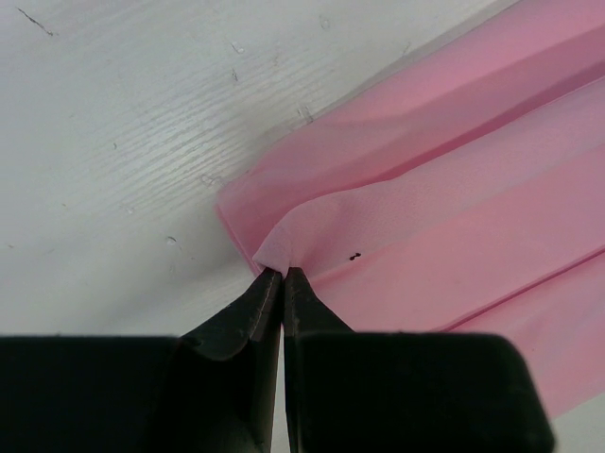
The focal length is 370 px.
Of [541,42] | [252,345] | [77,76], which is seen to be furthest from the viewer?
[541,42]

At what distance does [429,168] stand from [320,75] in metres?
0.077

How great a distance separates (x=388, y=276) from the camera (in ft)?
0.731

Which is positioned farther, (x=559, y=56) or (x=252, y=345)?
(x=559, y=56)

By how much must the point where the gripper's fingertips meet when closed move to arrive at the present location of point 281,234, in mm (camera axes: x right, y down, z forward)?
(-2, -16, 19)

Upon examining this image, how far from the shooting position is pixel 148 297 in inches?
8.02

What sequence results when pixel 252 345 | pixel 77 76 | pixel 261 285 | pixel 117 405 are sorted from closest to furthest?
pixel 117 405 → pixel 252 345 → pixel 261 285 → pixel 77 76

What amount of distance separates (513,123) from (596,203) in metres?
0.078

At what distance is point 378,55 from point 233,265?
0.435 ft

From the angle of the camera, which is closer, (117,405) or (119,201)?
(117,405)

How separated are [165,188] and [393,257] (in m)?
0.134

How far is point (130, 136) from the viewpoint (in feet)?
0.597

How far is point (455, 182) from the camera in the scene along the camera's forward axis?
0.676 feet

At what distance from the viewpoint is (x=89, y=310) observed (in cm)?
20.2

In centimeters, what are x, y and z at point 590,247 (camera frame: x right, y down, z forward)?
(18.5, 1.0, 23.1)

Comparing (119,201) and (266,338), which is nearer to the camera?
(266,338)

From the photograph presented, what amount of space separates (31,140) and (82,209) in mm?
39

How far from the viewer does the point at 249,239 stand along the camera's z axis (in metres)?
0.199

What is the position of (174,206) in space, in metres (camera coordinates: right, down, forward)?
(-0.065, -0.014, 0.193)

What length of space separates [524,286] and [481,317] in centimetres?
3.4

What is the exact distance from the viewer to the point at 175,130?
0.183 meters

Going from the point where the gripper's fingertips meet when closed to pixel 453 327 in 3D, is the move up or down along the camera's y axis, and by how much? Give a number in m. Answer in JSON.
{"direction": "down", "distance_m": 0.045}

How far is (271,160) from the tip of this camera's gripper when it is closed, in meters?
0.069

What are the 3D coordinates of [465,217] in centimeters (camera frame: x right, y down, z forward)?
(9.9, -0.9, 21.8)

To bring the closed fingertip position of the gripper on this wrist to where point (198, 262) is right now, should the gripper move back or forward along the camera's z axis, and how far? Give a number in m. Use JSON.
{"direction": "forward", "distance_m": 0.052}

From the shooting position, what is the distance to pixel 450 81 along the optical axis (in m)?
0.193

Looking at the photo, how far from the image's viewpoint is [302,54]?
0.591ft
